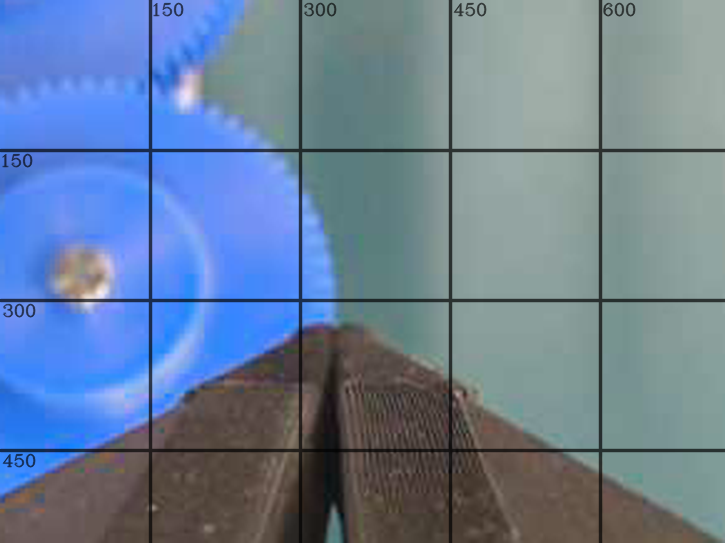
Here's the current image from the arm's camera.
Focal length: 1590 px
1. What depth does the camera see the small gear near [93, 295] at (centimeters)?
Maybe 31 cm.
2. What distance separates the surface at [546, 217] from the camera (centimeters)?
I'd estimate 42 cm.
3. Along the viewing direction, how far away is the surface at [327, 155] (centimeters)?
It's 42 cm away.
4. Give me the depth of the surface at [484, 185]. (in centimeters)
It's about 42 cm away.
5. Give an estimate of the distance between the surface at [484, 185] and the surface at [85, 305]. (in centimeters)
Roughly 14 cm in a straight line.
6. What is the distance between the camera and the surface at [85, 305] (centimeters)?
It's 31 cm away.
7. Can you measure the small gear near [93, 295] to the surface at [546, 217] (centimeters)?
My estimate is 15 cm.
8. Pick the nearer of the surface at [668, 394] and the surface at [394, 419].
I'd say the surface at [394, 419].
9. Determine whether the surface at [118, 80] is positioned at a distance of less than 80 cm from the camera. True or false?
true
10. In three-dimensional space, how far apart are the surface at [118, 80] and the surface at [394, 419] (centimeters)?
I'd say 25 cm.
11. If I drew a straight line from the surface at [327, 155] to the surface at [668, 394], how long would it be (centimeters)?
Close to 11 cm.
